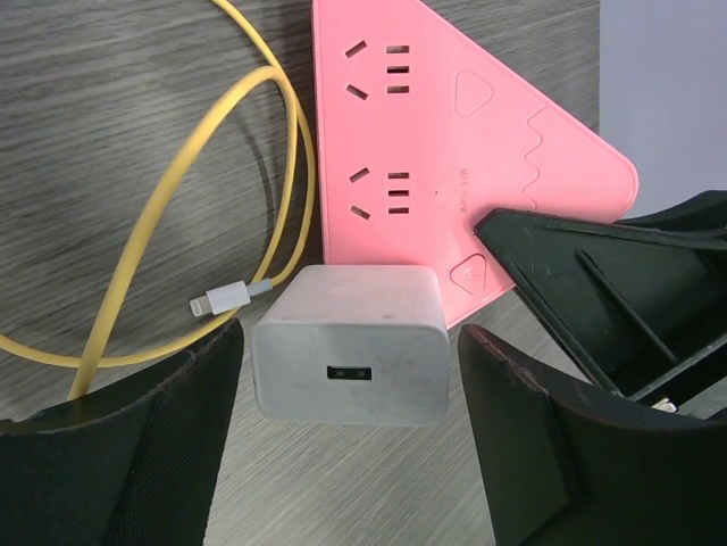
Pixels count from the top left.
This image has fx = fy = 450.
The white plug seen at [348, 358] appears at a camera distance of 0.12 m.
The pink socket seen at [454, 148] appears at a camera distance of 0.15 m.
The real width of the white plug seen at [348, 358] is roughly 0.05 m.
